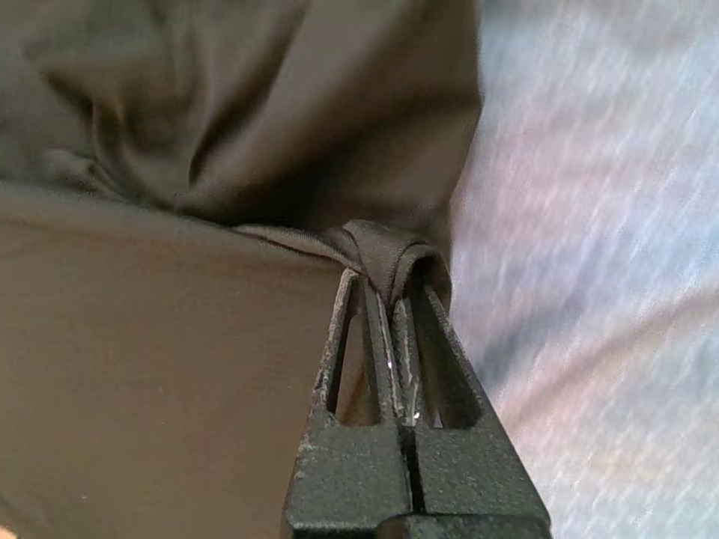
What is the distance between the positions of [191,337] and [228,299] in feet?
0.092

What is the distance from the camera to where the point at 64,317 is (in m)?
0.209

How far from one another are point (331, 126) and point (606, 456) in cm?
13.8

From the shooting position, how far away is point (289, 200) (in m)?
0.164

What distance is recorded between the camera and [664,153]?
0.431ft

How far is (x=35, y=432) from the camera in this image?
0.246m

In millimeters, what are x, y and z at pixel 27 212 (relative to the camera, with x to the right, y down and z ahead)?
(-138, -24, 194)

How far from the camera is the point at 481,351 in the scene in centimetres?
16.6

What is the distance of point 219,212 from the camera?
0.554ft

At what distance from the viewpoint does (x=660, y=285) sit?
0.457 ft

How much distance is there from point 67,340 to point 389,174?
0.548ft

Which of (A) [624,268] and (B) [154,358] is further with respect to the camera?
(B) [154,358]

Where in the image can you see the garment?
[87,314]

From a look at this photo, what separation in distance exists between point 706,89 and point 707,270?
48 millimetres

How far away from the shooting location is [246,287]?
0.173 meters

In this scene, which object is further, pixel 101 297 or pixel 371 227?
pixel 101 297

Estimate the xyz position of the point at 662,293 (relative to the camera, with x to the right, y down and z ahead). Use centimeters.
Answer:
(8.6, 0.7, 14.0)
